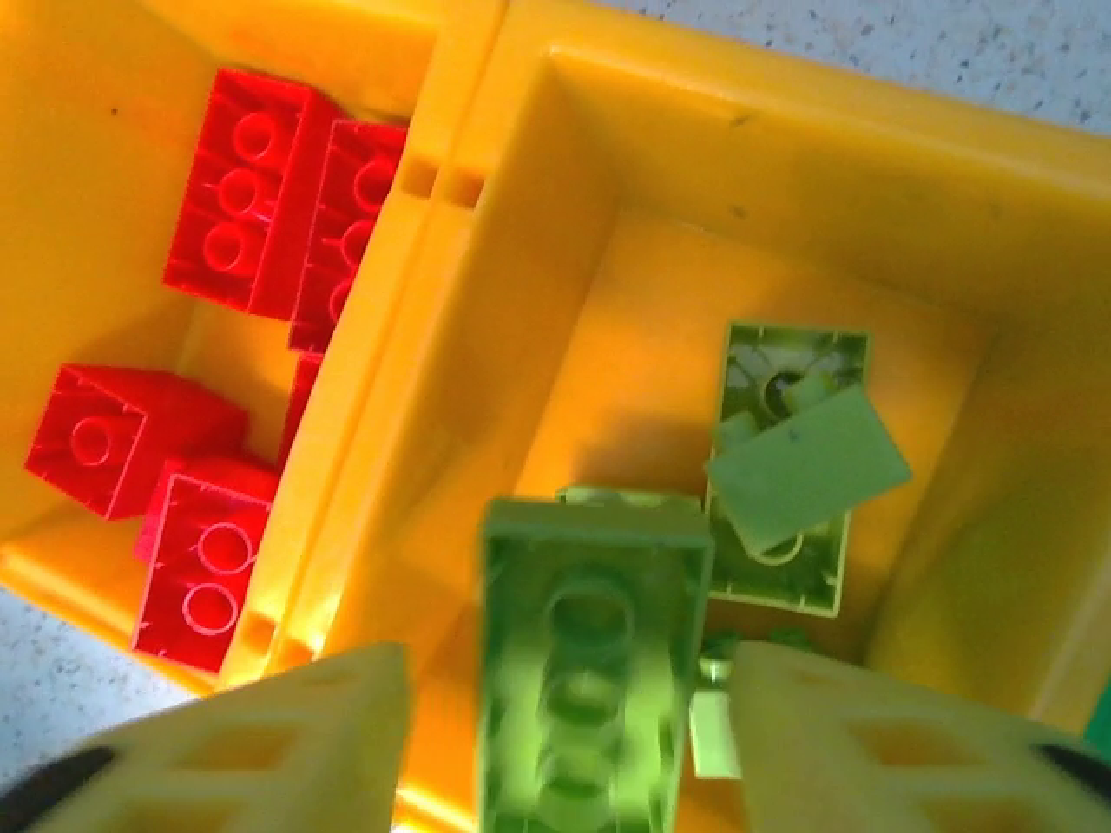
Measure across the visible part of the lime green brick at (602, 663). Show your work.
Physical size ≈ 3.1 cm
Endpoints: (479, 661), (694, 665)
Size in the image = √((694 − 479)² + (665 − 661)²) = 215 px
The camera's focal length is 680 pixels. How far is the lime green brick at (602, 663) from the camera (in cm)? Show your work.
Depth = focal length × physical size / size in the image = 680 × 3.1 / 215 = 9.8 cm
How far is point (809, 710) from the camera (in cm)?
6.9
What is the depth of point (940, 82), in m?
0.168
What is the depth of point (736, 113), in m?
0.106
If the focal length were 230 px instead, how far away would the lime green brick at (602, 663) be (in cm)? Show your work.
Depth = focal length × physical size / size in the image = 230 × 3.1 / 215 = 3.3 cm
